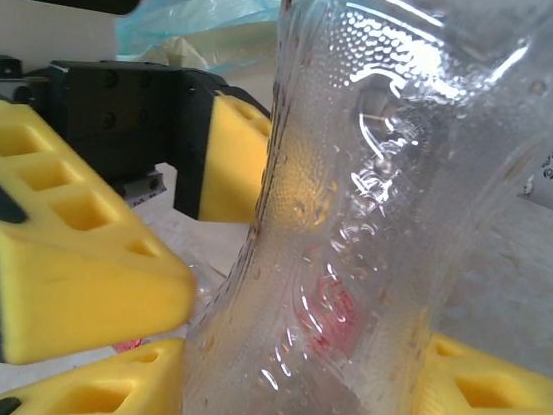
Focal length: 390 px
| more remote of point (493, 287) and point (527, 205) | Point (527, 205). |
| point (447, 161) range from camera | 6.2 centimeters. |
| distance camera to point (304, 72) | 7.3 centimeters. |
